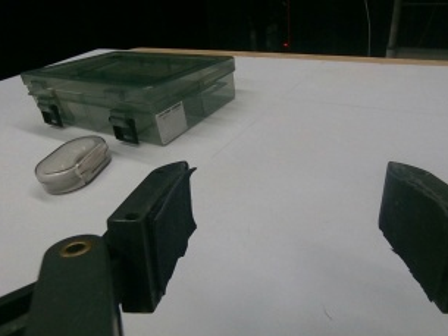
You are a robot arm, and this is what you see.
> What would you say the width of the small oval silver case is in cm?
5.8 centimeters
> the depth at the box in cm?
26.8 centimeters
